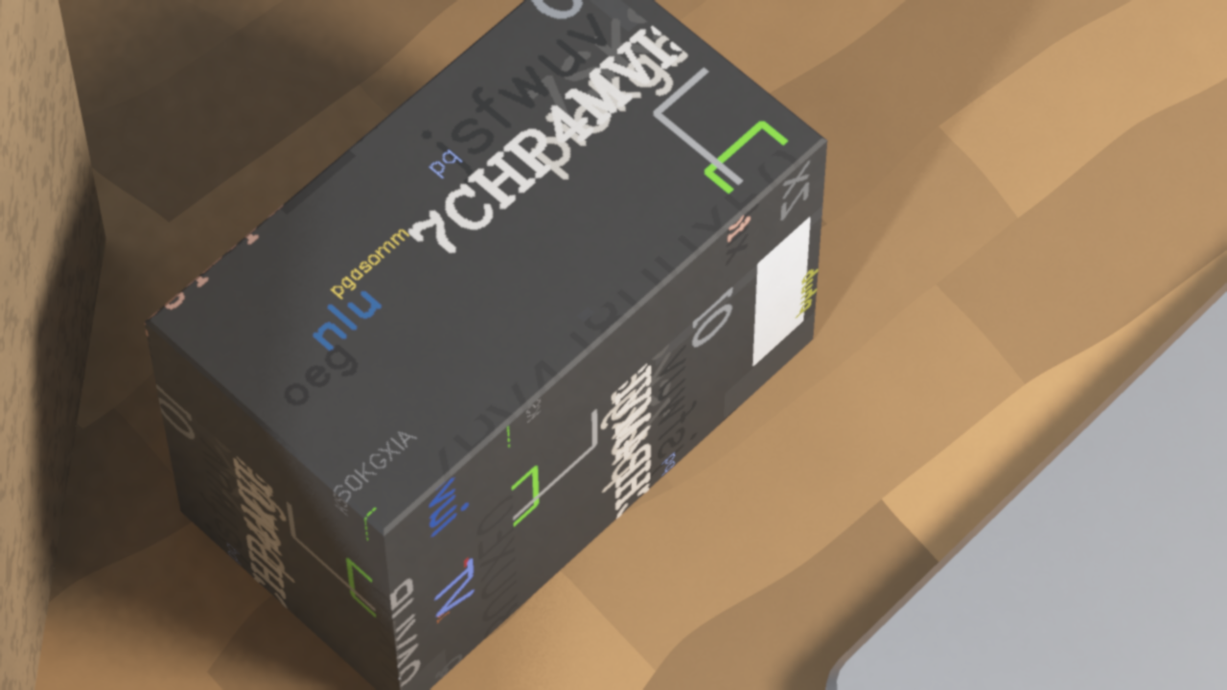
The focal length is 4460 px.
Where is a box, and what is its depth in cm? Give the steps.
Position in the image: (491, 328)
Endpoints: (231, 556), (752, 80)
Size in pixels = √((752 − 231)² + (556 − 80)²) = 706 px
Real size ≈ 14.4 cm
Depth = focal length × real size / size in pixels = 4460 × 14.4 / 706 = 91.0 cm
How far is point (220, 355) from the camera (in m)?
0.84
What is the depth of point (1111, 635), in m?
0.89
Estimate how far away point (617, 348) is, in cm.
85.0
